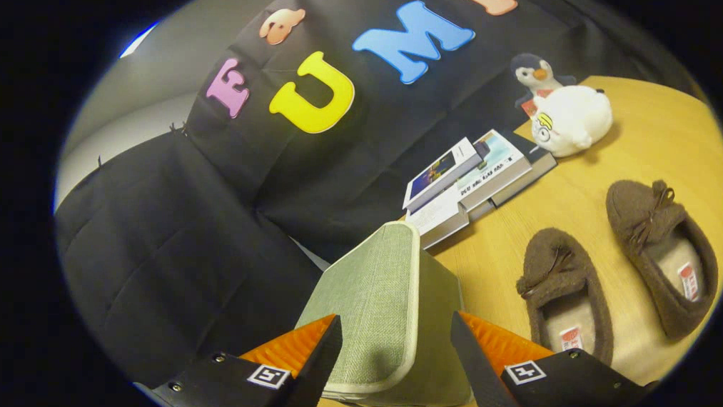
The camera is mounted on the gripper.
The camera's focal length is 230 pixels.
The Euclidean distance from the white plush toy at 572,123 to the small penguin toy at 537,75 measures 7in.
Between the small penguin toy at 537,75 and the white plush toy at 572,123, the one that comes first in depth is the white plush toy.
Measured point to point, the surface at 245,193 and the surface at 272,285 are 22in apart.
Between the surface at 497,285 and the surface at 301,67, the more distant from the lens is the surface at 301,67.
